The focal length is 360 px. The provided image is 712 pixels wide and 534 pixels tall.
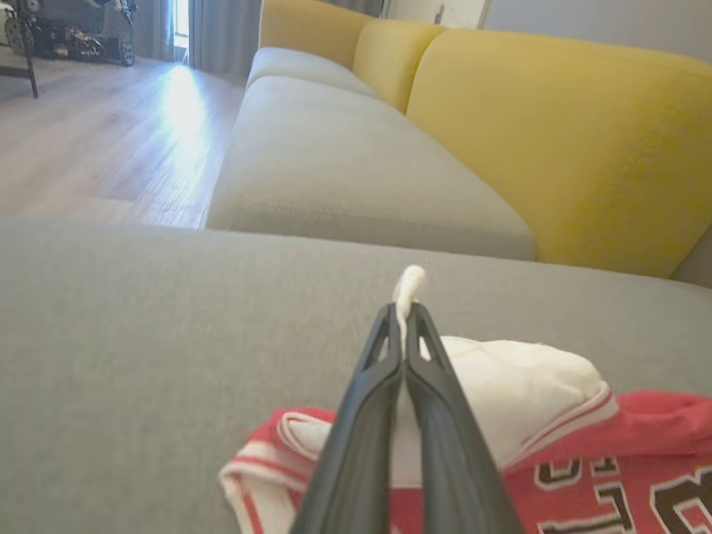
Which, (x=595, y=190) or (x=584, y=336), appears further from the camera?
(x=595, y=190)

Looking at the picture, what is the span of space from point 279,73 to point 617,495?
1725 mm

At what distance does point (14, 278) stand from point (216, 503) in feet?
0.715

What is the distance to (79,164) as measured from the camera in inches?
50.16

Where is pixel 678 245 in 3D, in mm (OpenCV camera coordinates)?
(638, -44, 636)

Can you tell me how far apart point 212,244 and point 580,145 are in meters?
0.641

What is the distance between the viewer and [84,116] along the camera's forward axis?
1.666 m

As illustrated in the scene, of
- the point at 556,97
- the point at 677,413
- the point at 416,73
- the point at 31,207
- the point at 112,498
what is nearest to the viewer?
the point at 112,498

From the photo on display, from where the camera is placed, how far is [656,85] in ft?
1.693

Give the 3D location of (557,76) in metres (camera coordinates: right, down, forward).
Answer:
(0.414, -0.396, 0.709)

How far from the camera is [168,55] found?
10.385ft

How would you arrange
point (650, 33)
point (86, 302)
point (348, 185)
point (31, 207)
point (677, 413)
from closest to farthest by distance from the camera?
point (677, 413) → point (86, 302) → point (348, 185) → point (650, 33) → point (31, 207)

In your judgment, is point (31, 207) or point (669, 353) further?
point (31, 207)

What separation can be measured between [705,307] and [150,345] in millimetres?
632

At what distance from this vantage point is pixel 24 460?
161 millimetres

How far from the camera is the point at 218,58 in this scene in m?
3.233

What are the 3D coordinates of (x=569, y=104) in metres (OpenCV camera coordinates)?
(0.411, -0.316, 0.662)

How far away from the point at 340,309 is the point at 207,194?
1154 millimetres

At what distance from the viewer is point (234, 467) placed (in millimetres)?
163

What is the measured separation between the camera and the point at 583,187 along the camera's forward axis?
0.609 metres

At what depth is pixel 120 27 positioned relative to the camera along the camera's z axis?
8.693 ft

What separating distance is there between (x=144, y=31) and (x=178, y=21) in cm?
26.7

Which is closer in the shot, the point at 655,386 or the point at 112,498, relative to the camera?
the point at 112,498
